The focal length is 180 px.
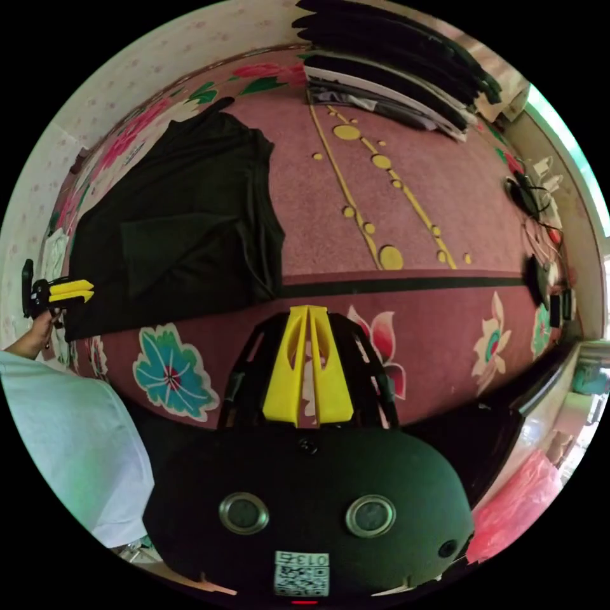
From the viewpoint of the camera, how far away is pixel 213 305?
0.195 metres

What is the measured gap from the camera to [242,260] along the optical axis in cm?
19.2

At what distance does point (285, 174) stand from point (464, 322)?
309mm

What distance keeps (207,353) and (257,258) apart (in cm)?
12.9

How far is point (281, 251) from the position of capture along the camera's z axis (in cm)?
19.3

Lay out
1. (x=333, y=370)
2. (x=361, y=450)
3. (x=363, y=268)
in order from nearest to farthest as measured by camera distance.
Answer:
(x=361, y=450)
(x=333, y=370)
(x=363, y=268)

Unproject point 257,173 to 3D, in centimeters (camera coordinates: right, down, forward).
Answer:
(-6.7, -18.5, 19.5)

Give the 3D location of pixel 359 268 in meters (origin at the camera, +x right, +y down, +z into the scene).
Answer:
(0.059, -0.045, 0.188)

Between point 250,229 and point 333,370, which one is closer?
point 333,370

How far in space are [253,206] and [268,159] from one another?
0.082m

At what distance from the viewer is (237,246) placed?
19.2 centimetres

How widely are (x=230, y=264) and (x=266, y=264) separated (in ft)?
0.145

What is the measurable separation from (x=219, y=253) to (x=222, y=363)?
13.1cm

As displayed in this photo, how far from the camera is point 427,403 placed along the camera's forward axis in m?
0.185

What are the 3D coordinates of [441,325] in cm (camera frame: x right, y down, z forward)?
(16.7, 2.0, 18.2)

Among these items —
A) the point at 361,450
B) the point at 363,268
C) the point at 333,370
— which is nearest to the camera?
the point at 361,450

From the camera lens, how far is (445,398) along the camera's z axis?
0.184 meters

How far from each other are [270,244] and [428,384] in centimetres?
25.9

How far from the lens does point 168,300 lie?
195mm

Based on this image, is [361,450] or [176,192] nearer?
[361,450]

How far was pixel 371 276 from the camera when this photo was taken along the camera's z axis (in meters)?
0.187

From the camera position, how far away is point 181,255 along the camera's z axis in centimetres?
19.4

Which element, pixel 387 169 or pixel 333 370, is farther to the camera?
pixel 387 169
